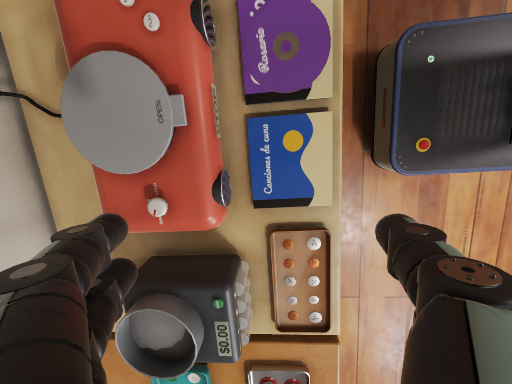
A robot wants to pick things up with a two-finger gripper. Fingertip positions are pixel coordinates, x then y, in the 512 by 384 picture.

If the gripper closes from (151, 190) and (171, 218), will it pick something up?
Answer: Yes

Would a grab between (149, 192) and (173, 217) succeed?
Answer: Yes

